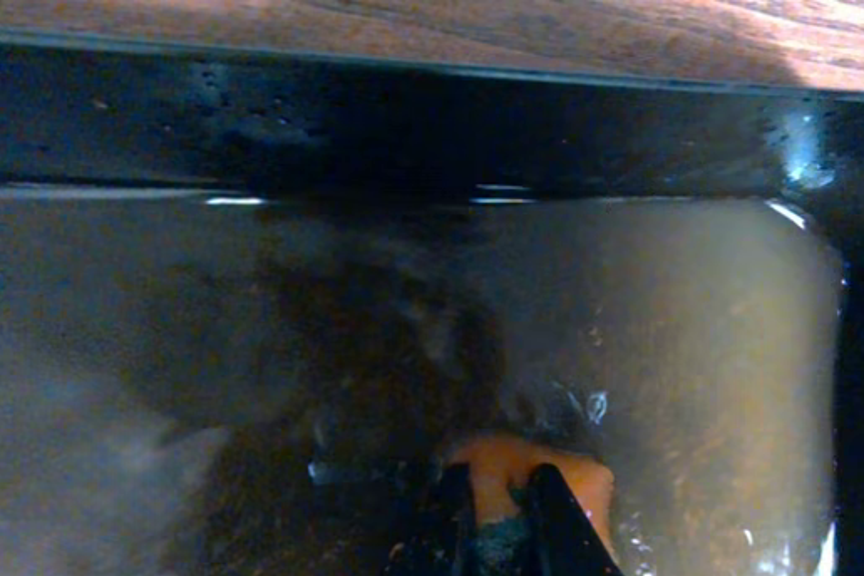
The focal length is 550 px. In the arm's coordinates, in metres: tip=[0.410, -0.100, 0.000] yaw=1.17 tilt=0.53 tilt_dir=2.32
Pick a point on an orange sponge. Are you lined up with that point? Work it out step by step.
Orange sponge: pixel (521, 469)
Spot straight below the gripper: (495, 495)
Offset right in the image ≈ 0.003 m
Offset up in the image ≈ 0.005 m
Image right, in the arm's axes = (cos(yaw), sin(yaw)) = (cos(1.17), sin(1.17)) = (0.390, 0.921)
Image up, in the arm's axes = (-sin(yaw), cos(yaw)) = (-0.921, 0.390)
Move = offset right · image right + offset up · image up = 0.003 · (0.390, 0.921) + 0.005 · (-0.921, 0.390) = (-0.003, 0.005) m
Goal = tip + move = (0.410, -0.100) + (-0.003, 0.005) = (0.407, -0.095) m
Distance to move = √((-0.003)² + 0.005²) = 0.006 m
Lined up (within 0.02 m)? 0.006 < 0.02, so yes
